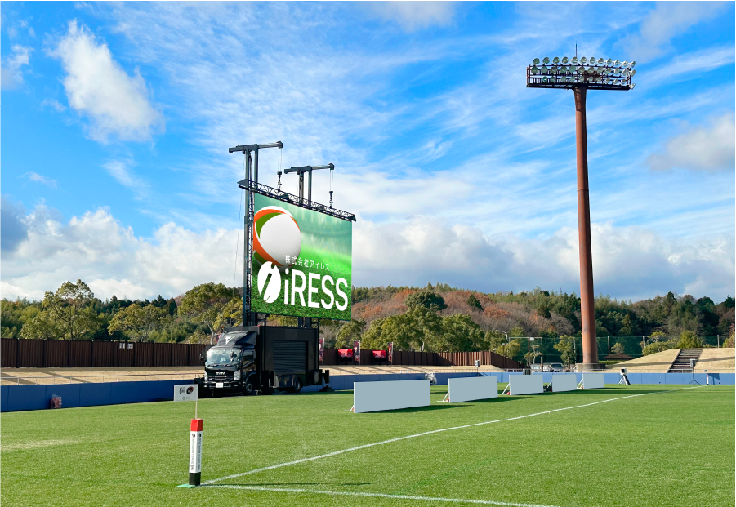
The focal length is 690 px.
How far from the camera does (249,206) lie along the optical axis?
39719 millimetres

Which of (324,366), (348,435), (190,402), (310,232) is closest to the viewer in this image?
(348,435)

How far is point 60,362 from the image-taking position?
47312 mm

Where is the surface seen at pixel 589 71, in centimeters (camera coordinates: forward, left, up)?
(7106, -2295, 1889)

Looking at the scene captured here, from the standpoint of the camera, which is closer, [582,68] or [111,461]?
[111,461]

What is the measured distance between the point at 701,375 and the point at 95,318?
5512 centimetres

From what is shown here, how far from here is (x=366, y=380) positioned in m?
48.7

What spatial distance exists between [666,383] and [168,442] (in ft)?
164

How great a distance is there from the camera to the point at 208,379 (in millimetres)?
36031

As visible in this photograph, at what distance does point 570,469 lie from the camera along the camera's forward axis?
1059cm

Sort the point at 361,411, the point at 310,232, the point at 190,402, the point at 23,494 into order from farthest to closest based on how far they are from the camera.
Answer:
the point at 310,232 → the point at 190,402 → the point at 361,411 → the point at 23,494

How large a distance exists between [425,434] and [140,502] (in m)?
8.43

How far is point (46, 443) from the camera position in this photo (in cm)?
1436

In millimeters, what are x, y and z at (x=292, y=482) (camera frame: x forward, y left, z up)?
(9562, 1048, -3191)

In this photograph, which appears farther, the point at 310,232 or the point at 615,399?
the point at 310,232

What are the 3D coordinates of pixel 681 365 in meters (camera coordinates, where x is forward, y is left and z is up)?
(72.88, -33.35, -11.90)

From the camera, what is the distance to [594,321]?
226 ft

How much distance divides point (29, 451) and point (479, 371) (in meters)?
63.6

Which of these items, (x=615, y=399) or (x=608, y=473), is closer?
(x=608, y=473)

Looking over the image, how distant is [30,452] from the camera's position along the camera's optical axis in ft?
42.0

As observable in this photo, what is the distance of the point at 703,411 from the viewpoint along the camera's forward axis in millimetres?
23406

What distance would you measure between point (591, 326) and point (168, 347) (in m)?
41.0

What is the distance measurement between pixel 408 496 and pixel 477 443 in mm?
5560
